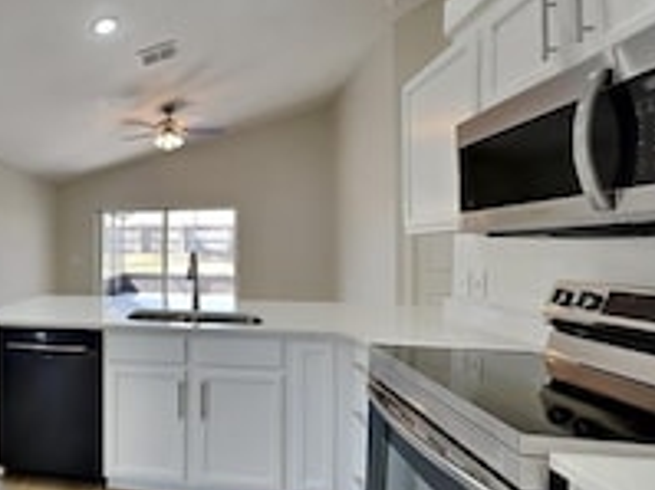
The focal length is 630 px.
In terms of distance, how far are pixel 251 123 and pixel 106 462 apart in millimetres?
5053

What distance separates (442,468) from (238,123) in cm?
582

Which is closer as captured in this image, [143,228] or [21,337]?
[21,337]

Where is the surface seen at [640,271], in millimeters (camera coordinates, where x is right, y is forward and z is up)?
(767, 2090, -79)

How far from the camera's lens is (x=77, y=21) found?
9.86 ft

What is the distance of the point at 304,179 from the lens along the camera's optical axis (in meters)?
7.62

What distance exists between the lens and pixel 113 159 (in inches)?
276

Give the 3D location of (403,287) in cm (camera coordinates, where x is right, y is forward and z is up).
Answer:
(38, 492, -32)

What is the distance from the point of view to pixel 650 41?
1.39m

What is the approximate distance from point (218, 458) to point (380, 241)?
111 inches

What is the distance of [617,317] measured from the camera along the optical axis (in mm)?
1892

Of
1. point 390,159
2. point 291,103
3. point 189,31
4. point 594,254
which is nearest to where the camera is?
point 594,254

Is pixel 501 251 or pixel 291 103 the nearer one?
pixel 501 251

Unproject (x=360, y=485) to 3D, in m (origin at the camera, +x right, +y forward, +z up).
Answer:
(0.06, 2.81, -1.03)

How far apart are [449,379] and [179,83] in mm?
3651

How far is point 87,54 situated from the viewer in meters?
3.49

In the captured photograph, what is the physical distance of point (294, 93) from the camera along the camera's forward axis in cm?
632

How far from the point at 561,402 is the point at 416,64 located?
3.52 metres

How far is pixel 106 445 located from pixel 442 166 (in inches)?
76.2

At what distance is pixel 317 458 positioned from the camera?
9.33ft

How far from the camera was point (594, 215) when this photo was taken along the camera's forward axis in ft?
5.13

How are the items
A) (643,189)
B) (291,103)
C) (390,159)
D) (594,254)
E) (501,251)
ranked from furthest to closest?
1. (291,103)
2. (390,159)
3. (501,251)
4. (594,254)
5. (643,189)

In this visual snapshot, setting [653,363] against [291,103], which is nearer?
[653,363]
